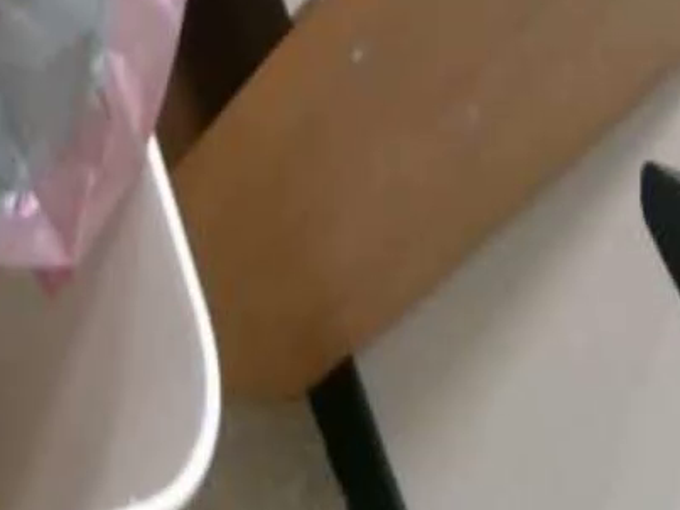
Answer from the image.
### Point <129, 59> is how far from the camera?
The camera is 0.266 m from point <129, 59>.

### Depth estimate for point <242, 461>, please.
Close to 0.676 m.

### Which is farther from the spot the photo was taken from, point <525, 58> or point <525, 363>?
Point <525, 363>, it's more distant.

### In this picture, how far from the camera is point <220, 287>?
0.527 m from the camera.

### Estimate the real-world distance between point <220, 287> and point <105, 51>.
I'd say 0.277 m.

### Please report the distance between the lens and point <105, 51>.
Around 0.257 m.

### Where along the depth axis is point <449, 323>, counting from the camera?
0.705 m, roughly.

